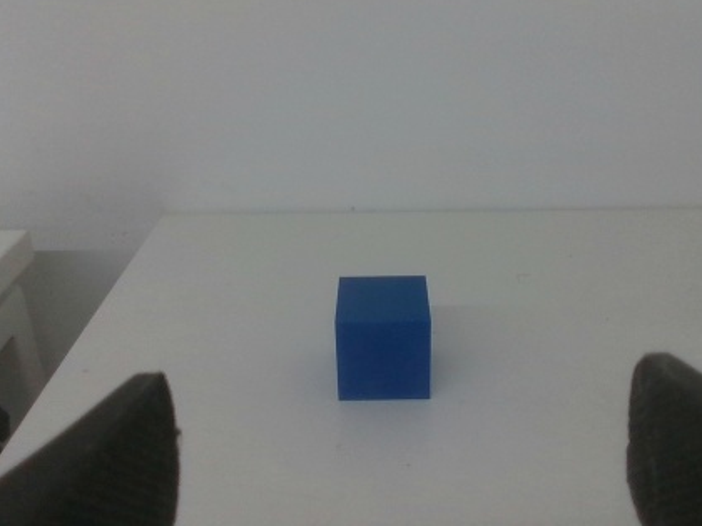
How far is the blue cube from where the picture was taken (m)? Digits only.
0.416
is the blue cube thinner than 0.03m across
no
